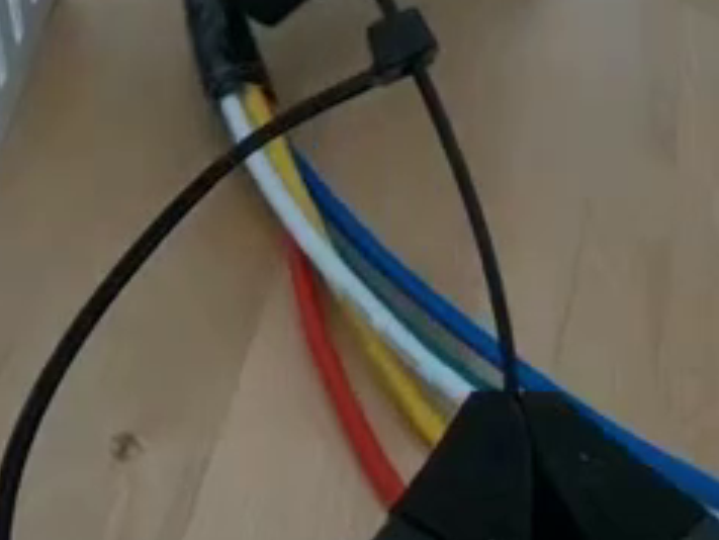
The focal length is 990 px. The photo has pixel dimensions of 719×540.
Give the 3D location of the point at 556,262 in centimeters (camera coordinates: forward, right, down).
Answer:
(21.9, 4.5, -0.2)

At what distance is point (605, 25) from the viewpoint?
0.892ft

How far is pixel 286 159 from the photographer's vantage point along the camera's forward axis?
0.721ft

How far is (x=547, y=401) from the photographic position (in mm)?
103

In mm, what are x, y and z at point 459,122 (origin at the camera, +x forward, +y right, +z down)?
(243, 25, -36)

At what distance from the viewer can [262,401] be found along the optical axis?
192 mm

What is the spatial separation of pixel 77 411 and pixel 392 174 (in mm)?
88

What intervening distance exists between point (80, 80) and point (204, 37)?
3.5cm

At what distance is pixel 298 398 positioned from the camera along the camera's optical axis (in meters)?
0.19

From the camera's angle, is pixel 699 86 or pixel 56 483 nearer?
pixel 56 483

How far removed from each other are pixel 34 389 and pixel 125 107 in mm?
77

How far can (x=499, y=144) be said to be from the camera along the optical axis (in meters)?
0.24

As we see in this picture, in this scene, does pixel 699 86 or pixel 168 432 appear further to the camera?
pixel 699 86

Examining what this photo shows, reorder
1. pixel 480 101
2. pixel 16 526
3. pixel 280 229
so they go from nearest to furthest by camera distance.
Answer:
pixel 16 526 → pixel 280 229 → pixel 480 101

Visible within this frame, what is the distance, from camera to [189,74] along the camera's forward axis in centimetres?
24.3

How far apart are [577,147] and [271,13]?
8.2cm

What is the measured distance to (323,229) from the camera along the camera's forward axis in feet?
0.69
